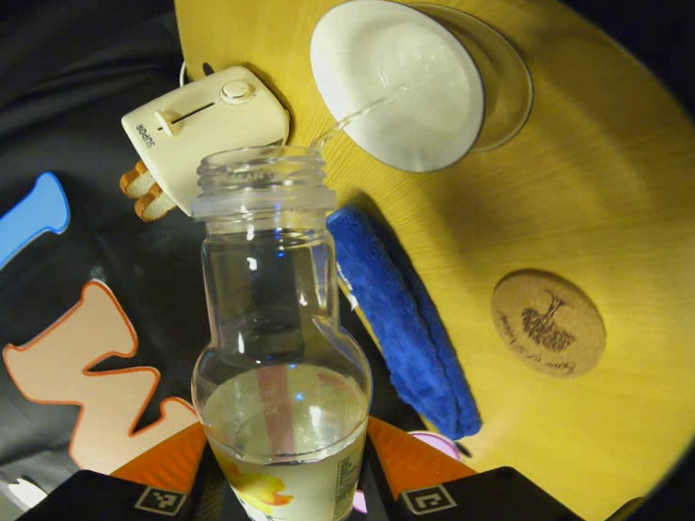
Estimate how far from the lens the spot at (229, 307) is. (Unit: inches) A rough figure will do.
3 in.
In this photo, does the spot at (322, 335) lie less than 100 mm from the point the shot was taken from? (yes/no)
yes
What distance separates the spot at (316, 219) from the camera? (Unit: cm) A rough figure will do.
8 cm or so.
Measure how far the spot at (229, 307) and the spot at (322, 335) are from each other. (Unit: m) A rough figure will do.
The distance is about 0.03 m.
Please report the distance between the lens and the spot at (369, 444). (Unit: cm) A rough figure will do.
10 cm from the camera.
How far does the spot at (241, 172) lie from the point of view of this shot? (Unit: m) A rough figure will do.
Estimated at 0.07 m.
